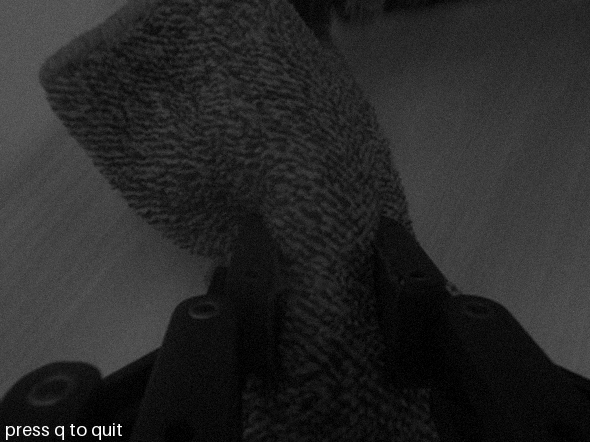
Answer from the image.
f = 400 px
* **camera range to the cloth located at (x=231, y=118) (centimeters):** 10
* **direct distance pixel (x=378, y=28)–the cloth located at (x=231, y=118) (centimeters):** 15
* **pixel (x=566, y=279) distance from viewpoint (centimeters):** 17
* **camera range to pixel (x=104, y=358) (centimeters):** 15
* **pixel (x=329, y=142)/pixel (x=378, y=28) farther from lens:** pixel (x=378, y=28)
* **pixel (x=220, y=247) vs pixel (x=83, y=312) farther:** pixel (x=83, y=312)
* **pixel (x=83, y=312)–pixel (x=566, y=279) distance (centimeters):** 20
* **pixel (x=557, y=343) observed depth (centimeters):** 16
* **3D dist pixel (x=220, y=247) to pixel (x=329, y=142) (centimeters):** 5
